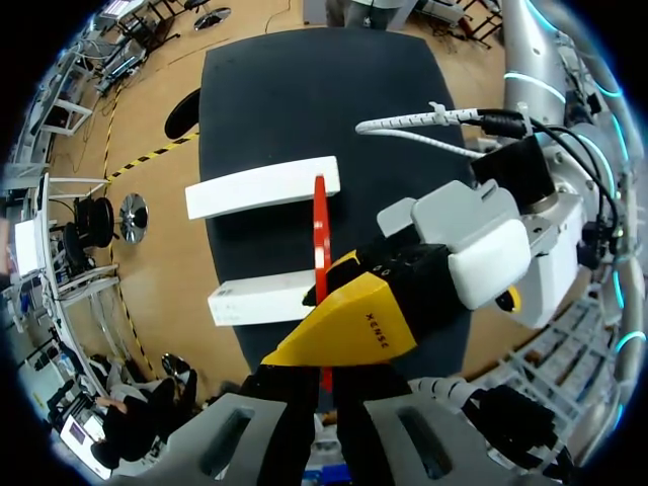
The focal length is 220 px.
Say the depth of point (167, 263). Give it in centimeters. Judging by eye, point (167, 263) is 117cm from the camera.
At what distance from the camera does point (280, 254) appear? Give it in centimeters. The distance between the camera and point (280, 254) comes out to 47cm.
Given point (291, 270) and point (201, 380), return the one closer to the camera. Between point (291, 270) and point (201, 380), the one more in the foreground is point (291, 270).
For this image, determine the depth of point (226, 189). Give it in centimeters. In camera coordinates, point (226, 189) has a depth of 33cm.
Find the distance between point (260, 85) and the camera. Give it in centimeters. Point (260, 85) lies at roughly 39cm from the camera.
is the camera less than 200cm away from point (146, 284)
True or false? true
